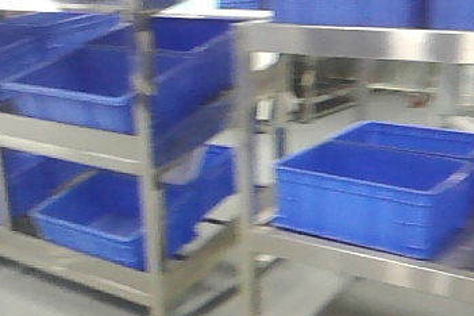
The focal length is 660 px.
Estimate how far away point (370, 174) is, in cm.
184.9
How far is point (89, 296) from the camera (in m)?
2.119
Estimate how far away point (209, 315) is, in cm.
199.3
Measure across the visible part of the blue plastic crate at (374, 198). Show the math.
True span ≈ 48.1 cm
Opposite edges: (277, 184), (471, 213)
Span in the image = √((471 − 277)² + (213 − 184)²) = 196 px
